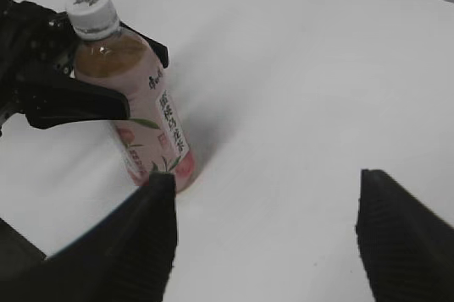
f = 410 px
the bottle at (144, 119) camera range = 13.4 inches
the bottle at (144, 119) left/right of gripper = left
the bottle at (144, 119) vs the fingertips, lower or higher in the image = higher
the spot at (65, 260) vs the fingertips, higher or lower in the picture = lower
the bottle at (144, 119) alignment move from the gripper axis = left 3.9 inches and down 2.8 inches
